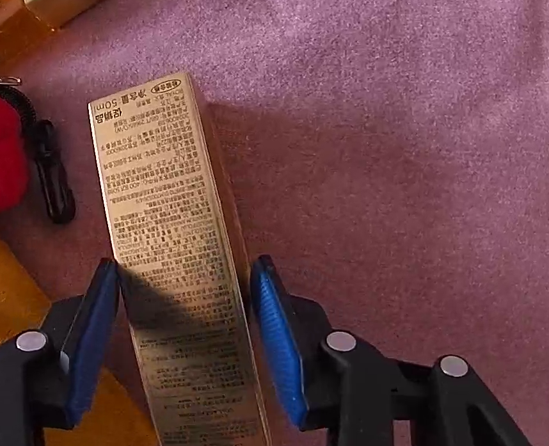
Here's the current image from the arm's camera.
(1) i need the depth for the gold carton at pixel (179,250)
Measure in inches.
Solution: Close to 4.4 in.
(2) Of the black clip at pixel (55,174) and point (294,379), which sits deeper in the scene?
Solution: The more distant is the black clip at pixel (55,174).
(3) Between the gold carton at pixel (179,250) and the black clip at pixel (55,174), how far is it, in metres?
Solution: My estimate is 0.079 m.
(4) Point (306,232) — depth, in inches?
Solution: About 5.7 in from the camera.
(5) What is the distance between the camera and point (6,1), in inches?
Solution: Estimated at 5.1 in.
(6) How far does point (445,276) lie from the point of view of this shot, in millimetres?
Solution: Depth: 143 mm.
